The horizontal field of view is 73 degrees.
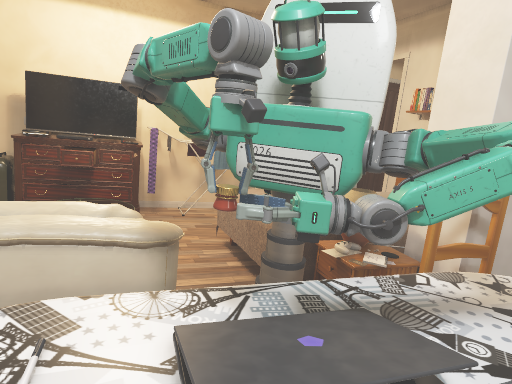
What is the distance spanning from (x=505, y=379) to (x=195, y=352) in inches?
19.66

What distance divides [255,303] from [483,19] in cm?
170.3

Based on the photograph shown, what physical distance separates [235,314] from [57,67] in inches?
157.09

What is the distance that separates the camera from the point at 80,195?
349.2cm

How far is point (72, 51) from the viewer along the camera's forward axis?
370.5 cm

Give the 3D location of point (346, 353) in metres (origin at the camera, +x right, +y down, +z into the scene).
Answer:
(0.124, 0.221, 0.473)

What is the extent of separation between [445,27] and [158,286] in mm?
3670

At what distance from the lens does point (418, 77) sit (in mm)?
3695

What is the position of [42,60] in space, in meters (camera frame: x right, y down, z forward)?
(-2.242, -1.381, 3.629)

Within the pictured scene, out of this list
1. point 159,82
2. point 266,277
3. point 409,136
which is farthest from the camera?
point 266,277

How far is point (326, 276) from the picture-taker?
1940 mm

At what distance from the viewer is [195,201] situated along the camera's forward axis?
4108 mm

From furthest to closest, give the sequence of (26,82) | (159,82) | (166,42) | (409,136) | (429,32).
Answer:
(429,32) → (26,82) → (409,136) → (159,82) → (166,42)

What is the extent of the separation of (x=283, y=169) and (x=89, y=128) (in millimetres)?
3268

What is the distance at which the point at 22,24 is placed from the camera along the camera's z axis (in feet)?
11.51

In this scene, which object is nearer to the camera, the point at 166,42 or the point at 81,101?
the point at 166,42

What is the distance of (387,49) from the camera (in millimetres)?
1005

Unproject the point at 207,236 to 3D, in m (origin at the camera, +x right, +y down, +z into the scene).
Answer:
(-0.484, 0.444, 3.449)

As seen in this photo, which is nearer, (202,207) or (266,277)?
(266,277)

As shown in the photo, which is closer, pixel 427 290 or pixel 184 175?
pixel 427 290

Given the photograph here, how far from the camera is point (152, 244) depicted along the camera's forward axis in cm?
114.9

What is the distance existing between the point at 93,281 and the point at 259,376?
0.89 metres

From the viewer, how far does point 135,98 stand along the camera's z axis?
3695 mm
